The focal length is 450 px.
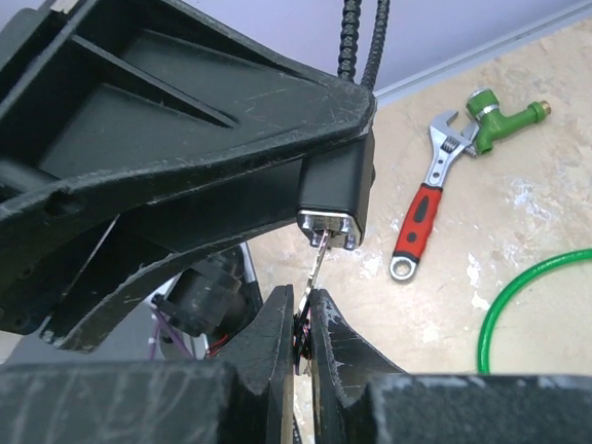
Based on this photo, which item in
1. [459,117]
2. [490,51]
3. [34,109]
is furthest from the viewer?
[490,51]

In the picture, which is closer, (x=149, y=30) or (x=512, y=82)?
(x=149, y=30)

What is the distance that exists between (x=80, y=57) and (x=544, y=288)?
1.700 feet

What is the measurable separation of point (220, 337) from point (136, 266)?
439 millimetres

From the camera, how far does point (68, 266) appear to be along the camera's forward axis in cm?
14.9

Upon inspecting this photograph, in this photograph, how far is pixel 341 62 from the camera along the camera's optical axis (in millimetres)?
133

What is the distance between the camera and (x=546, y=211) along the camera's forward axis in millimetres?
530

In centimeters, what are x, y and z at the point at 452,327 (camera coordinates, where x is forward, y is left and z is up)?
(50.5, -18.0, -12.1)

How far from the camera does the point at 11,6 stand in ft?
1.592

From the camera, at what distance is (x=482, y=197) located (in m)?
0.561

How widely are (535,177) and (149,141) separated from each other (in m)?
0.553

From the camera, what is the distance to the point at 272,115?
0.117 meters

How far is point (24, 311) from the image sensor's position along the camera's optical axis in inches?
5.60

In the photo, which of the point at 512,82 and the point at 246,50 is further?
the point at 512,82

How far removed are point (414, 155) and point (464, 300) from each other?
0.697 ft

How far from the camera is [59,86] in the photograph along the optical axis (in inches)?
4.65

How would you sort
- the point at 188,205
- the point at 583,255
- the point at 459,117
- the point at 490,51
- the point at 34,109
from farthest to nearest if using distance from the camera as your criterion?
1. the point at 490,51
2. the point at 459,117
3. the point at 583,255
4. the point at 188,205
5. the point at 34,109

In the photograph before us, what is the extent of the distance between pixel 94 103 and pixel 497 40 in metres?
0.716

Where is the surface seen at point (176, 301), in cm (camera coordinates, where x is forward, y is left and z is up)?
(45.1, 12.0, -8.0)

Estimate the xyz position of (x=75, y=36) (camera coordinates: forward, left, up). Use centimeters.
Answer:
(11.7, 5.7, 4.8)

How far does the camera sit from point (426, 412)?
31 mm

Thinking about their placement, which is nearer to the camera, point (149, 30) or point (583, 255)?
point (149, 30)

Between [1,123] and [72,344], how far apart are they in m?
0.079
